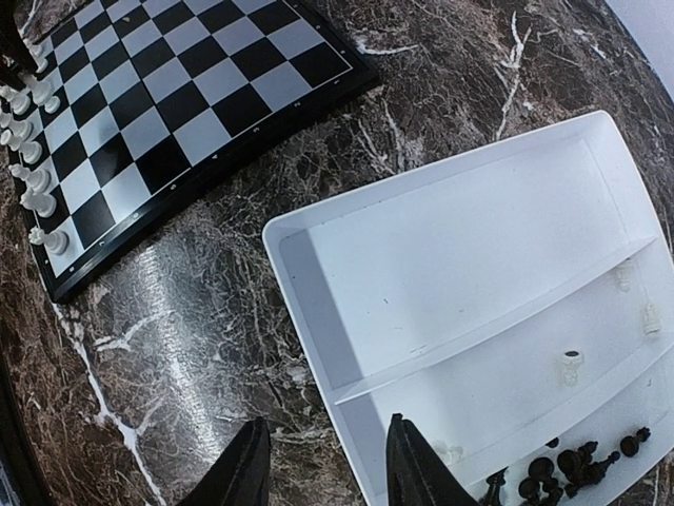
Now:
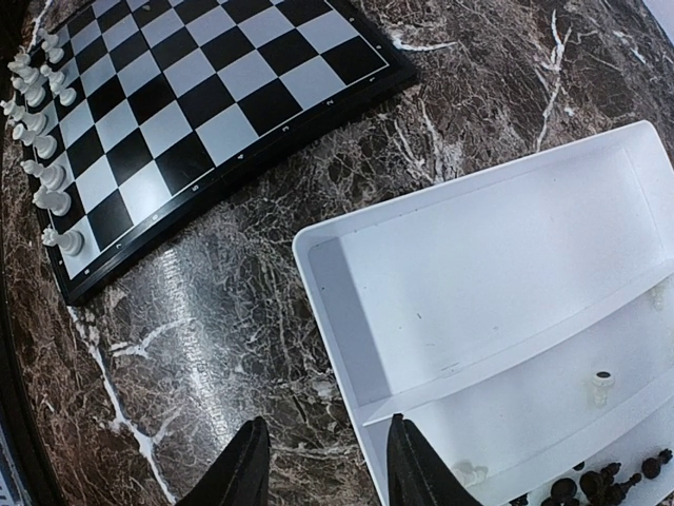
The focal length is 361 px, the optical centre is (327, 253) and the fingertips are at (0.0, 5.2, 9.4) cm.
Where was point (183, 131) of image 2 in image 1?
[162, 134]
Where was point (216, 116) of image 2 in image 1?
[192, 120]
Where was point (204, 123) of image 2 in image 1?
[181, 127]
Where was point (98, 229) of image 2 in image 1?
[82, 228]
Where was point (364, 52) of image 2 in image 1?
[330, 57]
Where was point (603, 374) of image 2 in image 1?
[572, 353]
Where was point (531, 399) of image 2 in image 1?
[501, 378]
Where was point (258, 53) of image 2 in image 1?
[231, 60]
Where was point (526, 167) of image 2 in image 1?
[485, 156]
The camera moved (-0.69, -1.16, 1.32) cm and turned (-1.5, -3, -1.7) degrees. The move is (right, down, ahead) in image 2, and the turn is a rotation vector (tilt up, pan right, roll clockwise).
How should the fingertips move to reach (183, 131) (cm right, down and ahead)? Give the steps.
Match in image 1: (162, 134)
Lens distortion: too large to triangulate
Depth by eye: about 21.1 cm
Right of the camera: about -9.2 cm
Down from the camera: about -7.9 cm
Offset = (right, down, depth) - fingertips = (-9.2, -7.9, 21.1) - (0.0, 5.2, 9.4) = (-9.2, -13.1, 11.7) cm
Would the fingertips close on that exact spot? no
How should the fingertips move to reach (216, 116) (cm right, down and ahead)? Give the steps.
Match in image 1: (192, 120)
Lens distortion: too large to triangulate
Depth by eye: about 21.1 cm
Right of the camera: about -7.0 cm
Down from the camera: about -8.7 cm
Offset = (right, down, depth) - fingertips = (-7.0, -8.7, 21.1) - (0.0, 5.2, 9.4) = (-7.0, -13.9, 11.7) cm
Would the fingertips close on that exact spot? no
